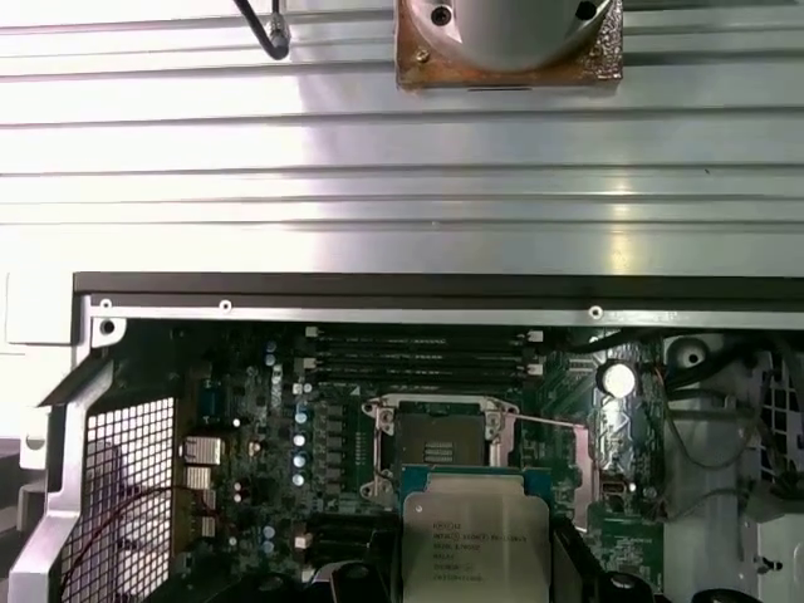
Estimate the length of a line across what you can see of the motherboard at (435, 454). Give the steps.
Physical size ≈ 30.5 cm
Edge pixels: (183, 449), (662, 459)
Size in the image = √((662 − 183)² + (459 − 449)²) = 479 px
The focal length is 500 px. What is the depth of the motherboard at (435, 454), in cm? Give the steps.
Depth = focal length × physical size / size in the image = 500 × 30.5 / 479 = 31.8 cm
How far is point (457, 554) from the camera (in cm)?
13.4
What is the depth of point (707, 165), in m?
0.338
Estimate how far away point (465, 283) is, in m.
0.181
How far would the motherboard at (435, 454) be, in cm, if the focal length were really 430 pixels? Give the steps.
Depth = focal length × physical size / size in the image = 430 × 30.5 / 479 = 27.4 cm
